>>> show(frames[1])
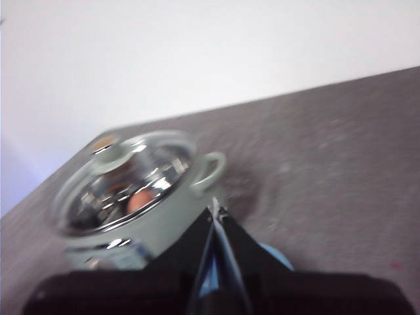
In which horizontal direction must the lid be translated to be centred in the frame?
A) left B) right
B
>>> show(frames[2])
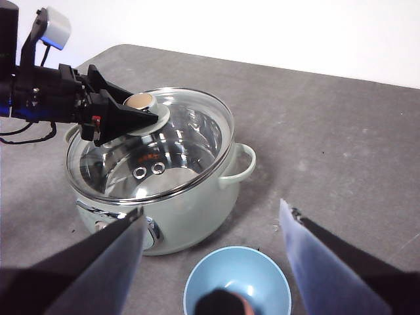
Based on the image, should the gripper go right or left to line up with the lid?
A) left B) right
A
